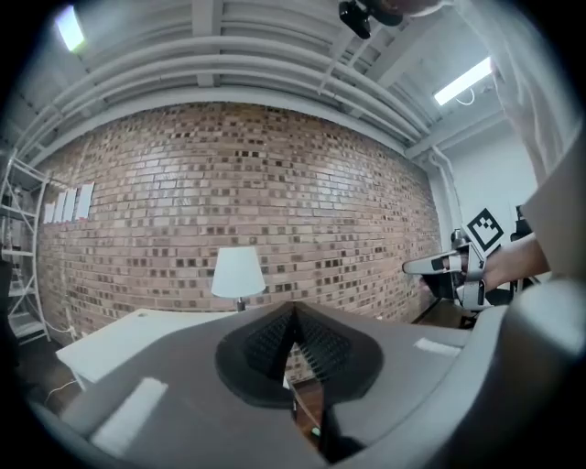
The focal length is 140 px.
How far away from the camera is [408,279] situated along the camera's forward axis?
50.00 inches

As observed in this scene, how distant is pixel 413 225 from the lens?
1.43 meters

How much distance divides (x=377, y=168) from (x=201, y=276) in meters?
1.88

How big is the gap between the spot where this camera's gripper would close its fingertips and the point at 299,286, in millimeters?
809

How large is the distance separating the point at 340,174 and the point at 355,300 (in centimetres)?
106.3

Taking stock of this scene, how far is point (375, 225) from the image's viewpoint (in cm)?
117.0

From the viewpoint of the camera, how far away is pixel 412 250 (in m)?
1.36

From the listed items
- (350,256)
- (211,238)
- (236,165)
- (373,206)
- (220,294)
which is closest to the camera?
(220,294)

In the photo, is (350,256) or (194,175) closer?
(194,175)

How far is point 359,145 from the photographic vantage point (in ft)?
4.21

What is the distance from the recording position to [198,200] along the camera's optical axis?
739 millimetres

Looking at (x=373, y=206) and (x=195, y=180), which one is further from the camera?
(x=373, y=206)

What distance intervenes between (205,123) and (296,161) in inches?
31.18

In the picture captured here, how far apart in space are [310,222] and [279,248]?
0.942ft

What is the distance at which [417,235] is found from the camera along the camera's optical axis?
57.04 inches

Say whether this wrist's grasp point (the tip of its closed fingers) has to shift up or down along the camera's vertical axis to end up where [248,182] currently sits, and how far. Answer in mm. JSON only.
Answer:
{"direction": "up", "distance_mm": 388}

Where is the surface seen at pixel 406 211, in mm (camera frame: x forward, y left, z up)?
(1416, -1407, 281)

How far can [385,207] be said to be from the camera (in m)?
1.26

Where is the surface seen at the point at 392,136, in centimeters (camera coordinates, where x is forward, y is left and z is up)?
(163.9, -156.7, 153.3)

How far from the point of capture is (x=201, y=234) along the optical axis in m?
0.72

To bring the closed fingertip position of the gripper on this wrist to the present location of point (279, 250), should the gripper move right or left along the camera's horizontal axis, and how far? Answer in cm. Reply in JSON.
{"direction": "left", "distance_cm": 9.1}

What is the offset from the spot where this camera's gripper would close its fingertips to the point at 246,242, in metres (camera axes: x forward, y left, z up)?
(0.691, 0.283, 0.003)

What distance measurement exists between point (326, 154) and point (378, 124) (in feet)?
4.46

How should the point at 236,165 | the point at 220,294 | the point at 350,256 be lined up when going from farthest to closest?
1. the point at 350,256
2. the point at 236,165
3. the point at 220,294

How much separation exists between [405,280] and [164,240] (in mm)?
2139

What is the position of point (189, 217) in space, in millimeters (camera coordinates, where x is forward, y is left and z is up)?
(710, 618, 97)
